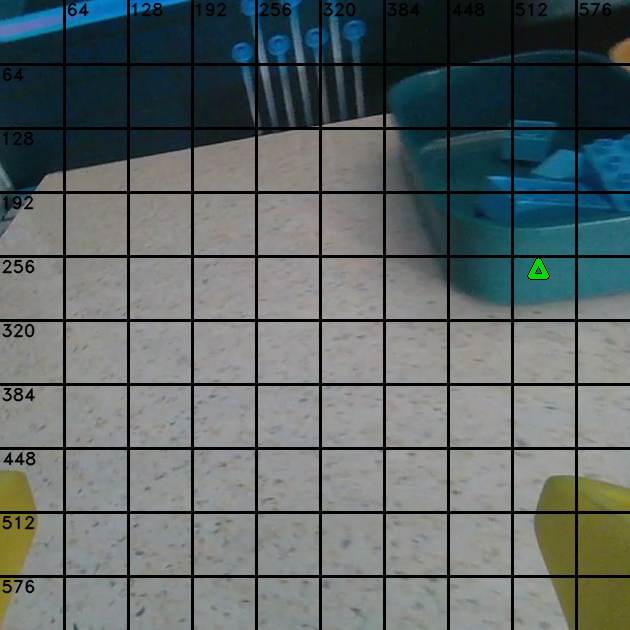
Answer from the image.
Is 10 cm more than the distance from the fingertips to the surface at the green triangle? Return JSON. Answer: {"estimate": false}
